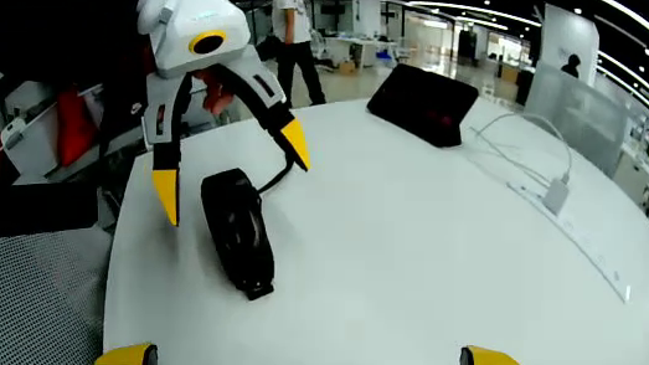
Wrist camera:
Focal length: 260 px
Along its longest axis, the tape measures eleven centimetres.
